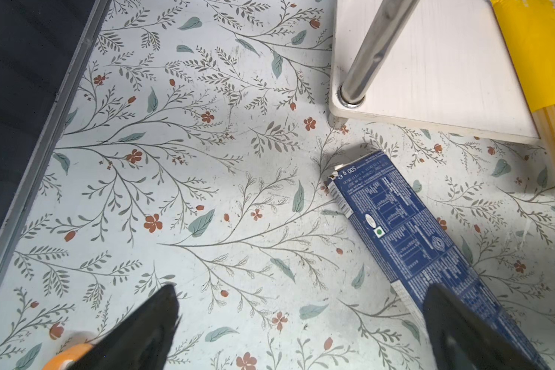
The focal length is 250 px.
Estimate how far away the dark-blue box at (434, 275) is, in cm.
26.7
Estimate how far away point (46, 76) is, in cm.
32.3
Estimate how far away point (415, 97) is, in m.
0.278
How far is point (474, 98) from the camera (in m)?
0.287
